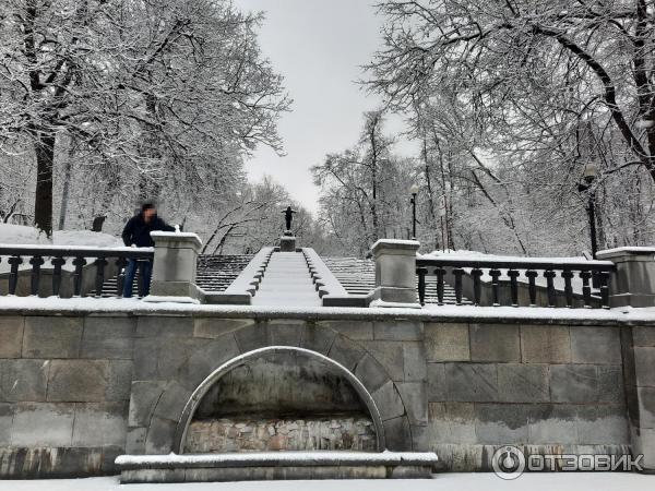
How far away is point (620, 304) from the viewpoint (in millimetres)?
6848

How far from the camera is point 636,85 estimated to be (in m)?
10.6

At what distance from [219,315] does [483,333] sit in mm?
3873

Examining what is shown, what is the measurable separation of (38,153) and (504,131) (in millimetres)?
12947

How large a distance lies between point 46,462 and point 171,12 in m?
13.0

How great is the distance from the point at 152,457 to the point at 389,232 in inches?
1089

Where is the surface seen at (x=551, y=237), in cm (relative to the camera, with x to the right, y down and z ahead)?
(861, -31, 1709)

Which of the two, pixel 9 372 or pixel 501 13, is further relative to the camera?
pixel 501 13

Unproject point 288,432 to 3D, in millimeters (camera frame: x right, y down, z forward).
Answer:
(-542, 2616, 6223)

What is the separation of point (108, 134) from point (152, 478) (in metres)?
8.77

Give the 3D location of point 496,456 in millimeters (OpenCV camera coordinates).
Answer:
(2400, 3006, 6336)

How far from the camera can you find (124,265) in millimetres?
6801

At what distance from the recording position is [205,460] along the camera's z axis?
226 inches

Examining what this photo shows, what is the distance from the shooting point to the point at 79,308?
6.20 metres

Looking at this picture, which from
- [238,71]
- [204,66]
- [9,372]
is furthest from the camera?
[238,71]

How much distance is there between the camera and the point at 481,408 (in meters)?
6.47

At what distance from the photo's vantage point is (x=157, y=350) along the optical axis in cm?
618

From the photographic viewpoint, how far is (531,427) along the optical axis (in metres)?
6.47

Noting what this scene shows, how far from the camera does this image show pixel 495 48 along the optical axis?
37.9 ft

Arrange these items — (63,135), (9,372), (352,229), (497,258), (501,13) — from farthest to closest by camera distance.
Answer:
(352,229)
(63,135)
(501,13)
(497,258)
(9,372)

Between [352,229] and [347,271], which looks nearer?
[347,271]

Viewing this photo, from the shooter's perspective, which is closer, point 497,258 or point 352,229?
point 497,258

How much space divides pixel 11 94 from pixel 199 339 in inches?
324
